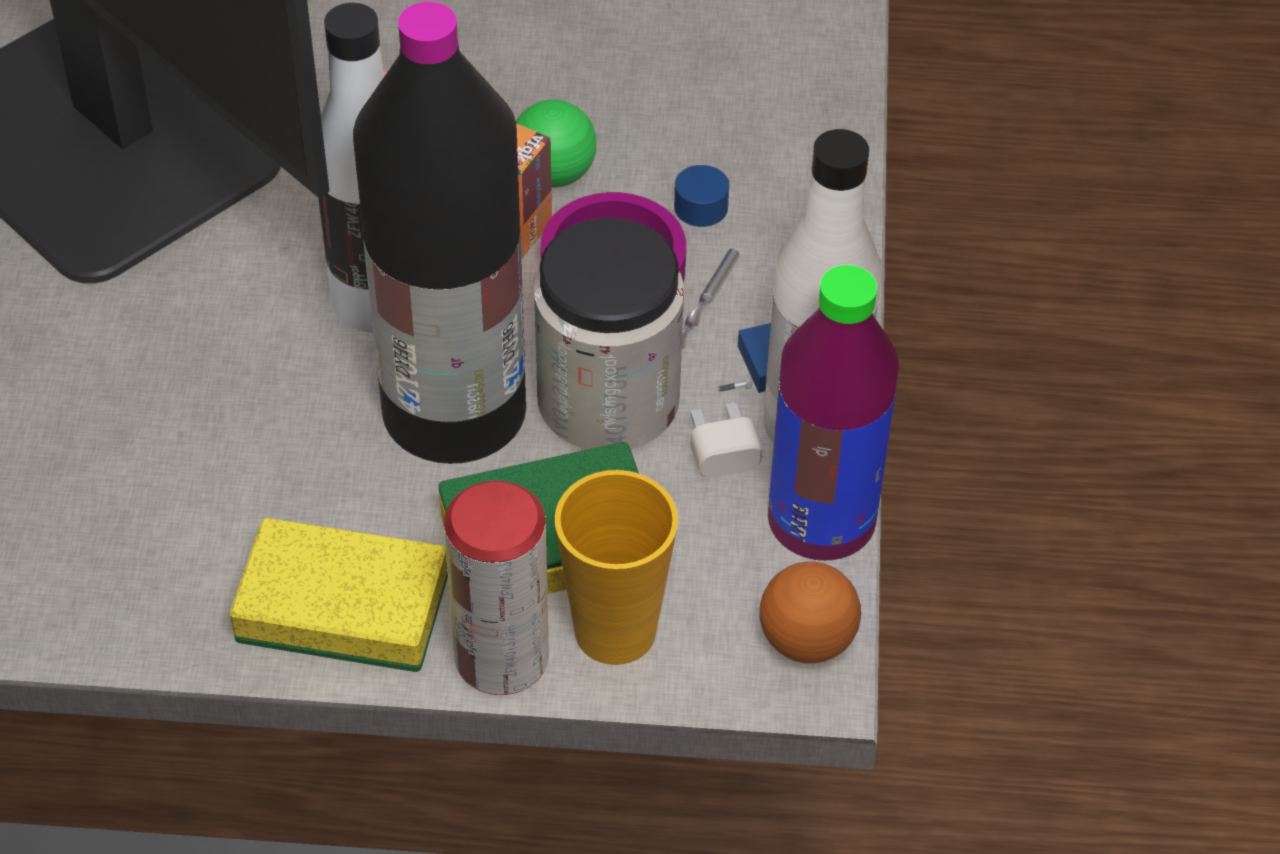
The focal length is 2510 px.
Q1. Depth to the charger at (x=725, y=444), please. Answer in a sentence.
A1. The distance from the camera to the charger at (x=725, y=444) is 1.48 m.

Q2. Calculate the distance from the surface at (x=321, y=628) to the cup at (x=616, y=535). Answer in a sentence.
A2. As the crow flies, the surface at (x=321, y=628) to the cup at (x=616, y=535) is 0.17 m.

Q3. Does the gap between the lens and the jar at (x=608, y=333) exceed 3 m?
A3. No

Q4. Need depth of the cup at (x=616, y=535) from the camera. Answer in a sentence.
A4. The cup at (x=616, y=535) is at a depth of 1.40 m.

Q5. From where this photo was taken, how far away is the surface at (x=572, y=757)? Answer in a sentence.
A5. From the viewpoint of this photo, the surface at (x=572, y=757) is 2.11 m away.

